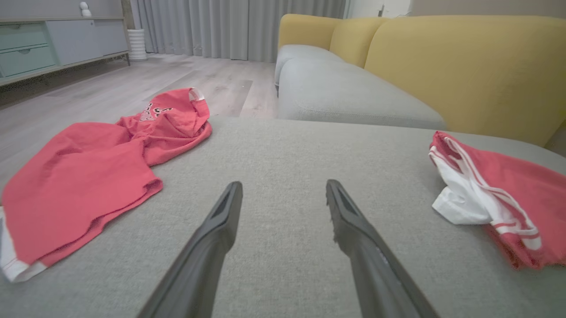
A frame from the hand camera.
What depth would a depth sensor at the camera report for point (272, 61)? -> Along the camera's viewing axis, point (272, 61) is 143.7 inches out.
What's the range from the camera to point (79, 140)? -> Looking through the camera, point (79, 140) is about 12.4 inches away.
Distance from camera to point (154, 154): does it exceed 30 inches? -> no
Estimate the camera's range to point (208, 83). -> In camera coordinates, point (208, 83) has a depth of 85.0 inches.
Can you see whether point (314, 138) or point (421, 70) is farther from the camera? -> Of the two, point (314, 138) and point (421, 70), the farther is point (421, 70).
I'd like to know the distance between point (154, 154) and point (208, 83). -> The 3D distance between point (154, 154) and point (208, 83) comes to 83.3 inches.
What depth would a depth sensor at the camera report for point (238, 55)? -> The camera is separated from point (238, 55) by 142.2 inches.
